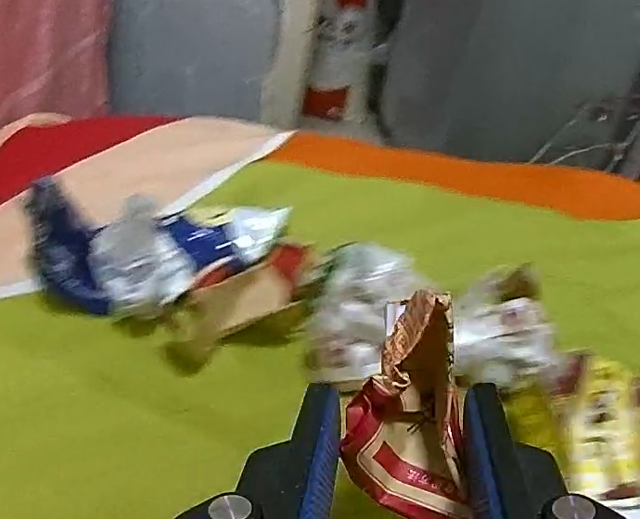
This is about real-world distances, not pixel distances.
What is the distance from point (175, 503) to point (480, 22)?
107.1 centimetres

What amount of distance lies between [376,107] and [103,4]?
3.940 feet

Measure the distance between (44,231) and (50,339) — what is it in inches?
1.43

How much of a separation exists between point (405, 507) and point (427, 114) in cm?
122.0

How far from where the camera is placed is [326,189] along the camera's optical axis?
0.293m

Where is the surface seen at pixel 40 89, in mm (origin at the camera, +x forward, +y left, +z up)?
(408, 230, 135)

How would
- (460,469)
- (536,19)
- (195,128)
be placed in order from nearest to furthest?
(460,469), (195,128), (536,19)

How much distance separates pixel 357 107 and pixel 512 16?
0.694m

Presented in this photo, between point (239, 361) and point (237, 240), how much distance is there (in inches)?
2.47

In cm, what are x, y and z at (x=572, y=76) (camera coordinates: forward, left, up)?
(107.7, -52.7, 39.2)

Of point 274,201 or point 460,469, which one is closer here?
point 460,469

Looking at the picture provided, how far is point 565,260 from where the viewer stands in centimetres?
27.7

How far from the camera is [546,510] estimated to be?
7.3 cm

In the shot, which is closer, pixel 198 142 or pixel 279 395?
pixel 279 395

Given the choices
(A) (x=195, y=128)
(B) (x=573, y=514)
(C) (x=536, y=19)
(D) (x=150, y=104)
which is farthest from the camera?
(C) (x=536, y=19)

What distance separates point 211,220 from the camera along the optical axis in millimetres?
243

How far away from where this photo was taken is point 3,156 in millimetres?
290

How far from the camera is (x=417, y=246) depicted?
267mm

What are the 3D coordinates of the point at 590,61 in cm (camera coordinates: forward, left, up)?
(105.7, -56.3, 42.5)

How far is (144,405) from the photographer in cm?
16.7

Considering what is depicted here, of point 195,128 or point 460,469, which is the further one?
point 195,128

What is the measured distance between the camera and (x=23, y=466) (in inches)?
5.42

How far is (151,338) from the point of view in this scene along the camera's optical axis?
0.628 ft
